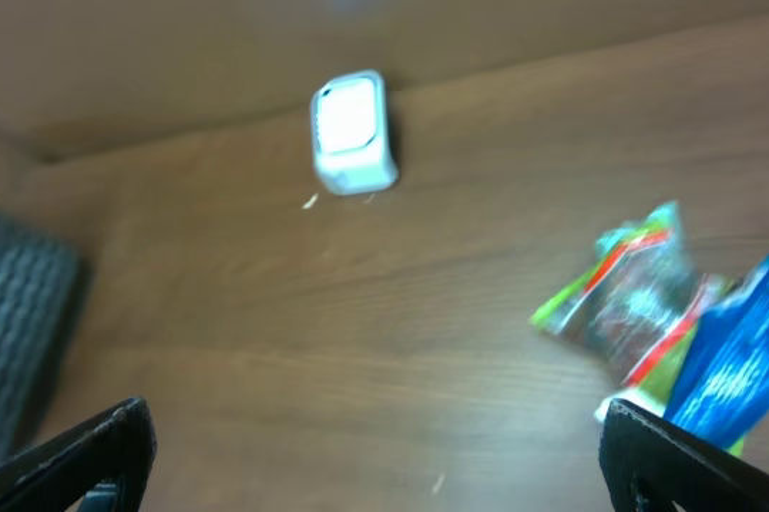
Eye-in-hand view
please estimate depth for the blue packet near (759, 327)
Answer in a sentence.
That's 32.5cm.
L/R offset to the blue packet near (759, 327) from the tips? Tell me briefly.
Looks like 27.3cm right.
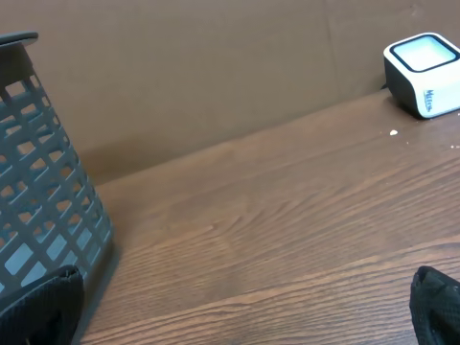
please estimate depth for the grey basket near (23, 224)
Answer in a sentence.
That's 26.8cm.
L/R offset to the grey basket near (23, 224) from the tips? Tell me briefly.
Looks like 19.1cm left.
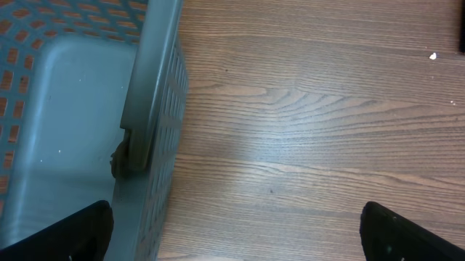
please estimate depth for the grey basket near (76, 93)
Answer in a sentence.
That's 38.6cm.
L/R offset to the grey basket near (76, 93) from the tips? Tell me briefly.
Looks like 26.0cm left.
